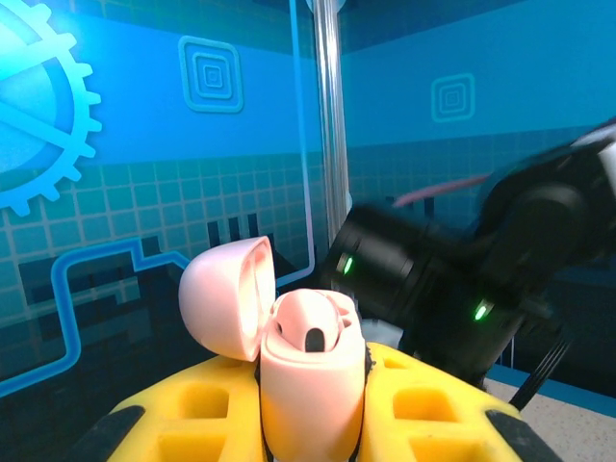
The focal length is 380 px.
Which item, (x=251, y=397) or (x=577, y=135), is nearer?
(x=251, y=397)

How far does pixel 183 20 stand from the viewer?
575mm

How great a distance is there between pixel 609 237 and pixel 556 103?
47.0cm

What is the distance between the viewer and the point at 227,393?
0.070m

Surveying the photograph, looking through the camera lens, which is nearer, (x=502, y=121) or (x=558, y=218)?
(x=558, y=218)

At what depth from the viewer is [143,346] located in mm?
561

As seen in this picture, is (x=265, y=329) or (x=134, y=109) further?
(x=134, y=109)

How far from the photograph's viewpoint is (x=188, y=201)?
60.2 centimetres

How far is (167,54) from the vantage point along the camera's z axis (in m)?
0.561

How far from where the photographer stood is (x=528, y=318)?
0.207 metres

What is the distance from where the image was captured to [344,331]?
75mm

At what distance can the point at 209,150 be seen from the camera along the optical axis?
2.049 ft

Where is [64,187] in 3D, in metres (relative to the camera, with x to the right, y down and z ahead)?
(-0.312, -0.055, 0.475)

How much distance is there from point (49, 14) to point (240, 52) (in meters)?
0.286

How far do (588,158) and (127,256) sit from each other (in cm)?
53.8

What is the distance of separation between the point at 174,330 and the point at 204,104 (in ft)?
1.212

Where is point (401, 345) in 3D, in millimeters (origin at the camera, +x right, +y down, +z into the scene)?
(65, 79, 258)

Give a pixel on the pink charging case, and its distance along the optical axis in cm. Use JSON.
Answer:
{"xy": [310, 380], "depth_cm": 6.5}
